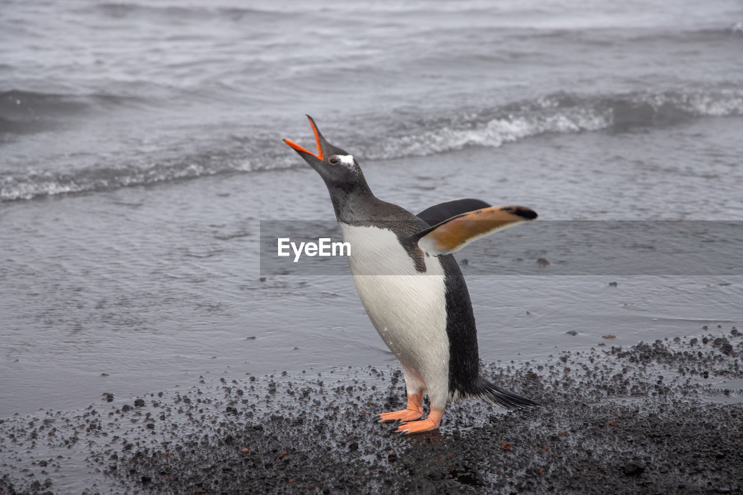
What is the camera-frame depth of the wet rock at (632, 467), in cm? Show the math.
Edge pixels: (622, 471), (645, 465)
Physical span parallel to the image plane ≈ 9.6 cm
Span in the image = √((645 − 622)² + (471 − 465)²) = 24 px
Focal length ≈ 740 px
Depth = focal length × physical span / span in the image = 740 × 9.6 / 24 = 296.0 cm
